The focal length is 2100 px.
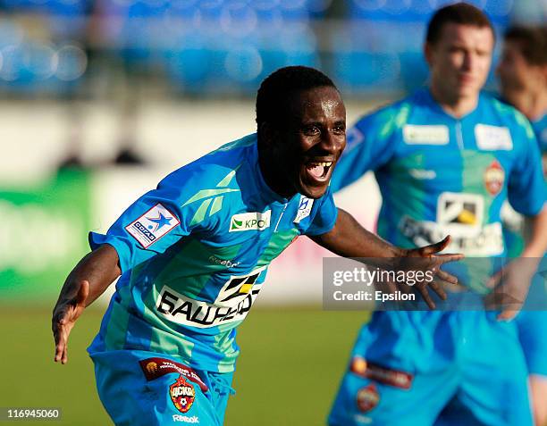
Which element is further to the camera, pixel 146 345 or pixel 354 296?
pixel 354 296

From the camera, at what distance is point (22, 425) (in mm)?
15812

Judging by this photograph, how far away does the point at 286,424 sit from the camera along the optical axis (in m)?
16.1

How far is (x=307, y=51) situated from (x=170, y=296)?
21069 millimetres

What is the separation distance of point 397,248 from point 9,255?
1603cm

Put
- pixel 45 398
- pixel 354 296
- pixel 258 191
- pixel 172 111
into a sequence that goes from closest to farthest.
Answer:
pixel 258 191 < pixel 354 296 < pixel 45 398 < pixel 172 111

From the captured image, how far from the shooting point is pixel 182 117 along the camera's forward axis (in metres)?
28.3

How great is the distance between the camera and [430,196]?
489 inches

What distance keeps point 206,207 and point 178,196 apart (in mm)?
201

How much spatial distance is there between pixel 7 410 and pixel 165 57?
14459mm

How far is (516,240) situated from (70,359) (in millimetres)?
7274

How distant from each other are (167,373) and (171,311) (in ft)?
1.50

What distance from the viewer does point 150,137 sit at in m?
27.8

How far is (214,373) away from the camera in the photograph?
9.63 meters

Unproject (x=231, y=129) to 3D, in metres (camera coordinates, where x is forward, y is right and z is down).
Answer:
(28.44, -0.56, -1.13)

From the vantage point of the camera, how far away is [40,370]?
20281 mm

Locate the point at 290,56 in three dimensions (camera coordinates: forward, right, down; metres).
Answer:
(30.78, 0.26, -2.29)

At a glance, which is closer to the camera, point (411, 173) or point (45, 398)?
point (411, 173)

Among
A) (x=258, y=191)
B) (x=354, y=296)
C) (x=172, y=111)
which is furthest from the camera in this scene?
(x=172, y=111)

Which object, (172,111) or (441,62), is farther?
(172,111)

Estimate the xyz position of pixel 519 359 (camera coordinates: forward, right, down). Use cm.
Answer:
(1201, 141, 84)

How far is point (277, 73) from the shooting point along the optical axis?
897 cm

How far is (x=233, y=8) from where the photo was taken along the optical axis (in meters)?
33.3
